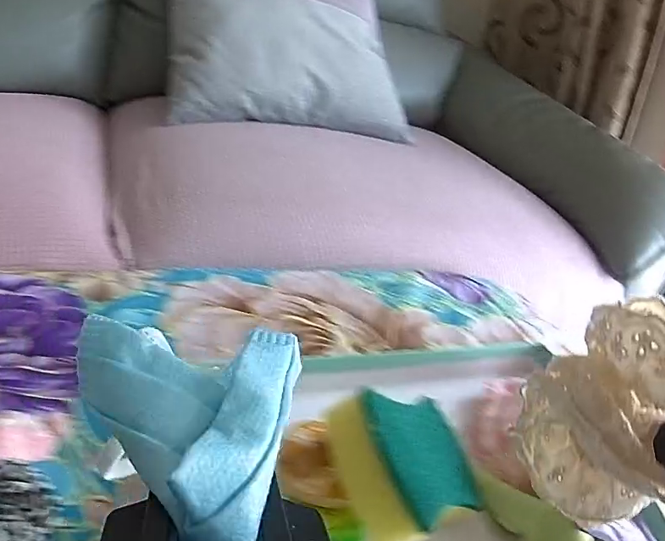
> Which is closer to the camera if you compare pixel (545, 296) and pixel (236, 264)?
pixel (236, 264)
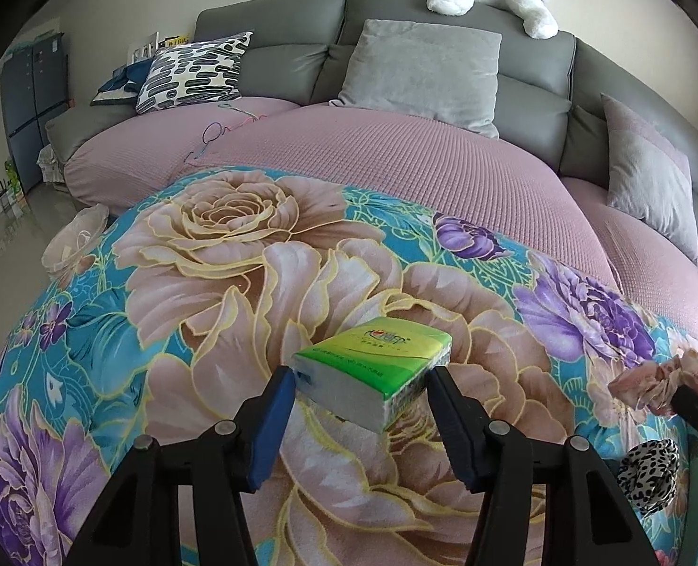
> Which is closer to the camera if you compare pixel (465, 340) and pixel (428, 352)?
pixel (428, 352)
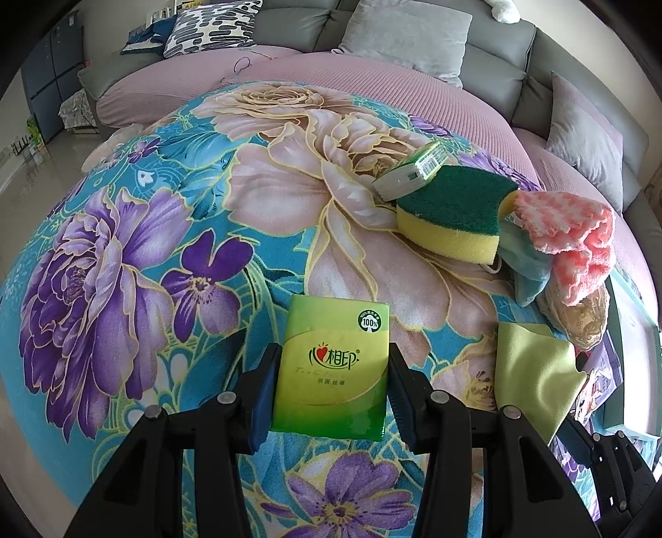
> Which is closer to the camera if you compare pixel (473, 275) and pixel (384, 98)?
pixel (473, 275)
